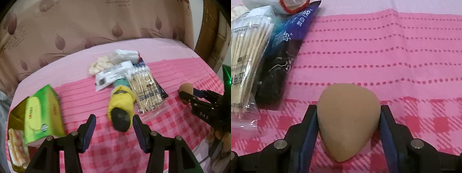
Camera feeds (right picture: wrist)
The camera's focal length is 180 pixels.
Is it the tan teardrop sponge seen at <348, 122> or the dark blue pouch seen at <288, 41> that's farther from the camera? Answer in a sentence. Comparing how far the tan teardrop sponge seen at <348, 122> and the dark blue pouch seen at <288, 41> are from the camera, the farther is the dark blue pouch.
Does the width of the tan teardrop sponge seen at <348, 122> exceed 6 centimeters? No.
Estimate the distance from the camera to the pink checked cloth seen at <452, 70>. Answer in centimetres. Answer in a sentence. From where the picture was taken, the pink checked cloth seen at <452, 70> is about 15.3 centimeters away.
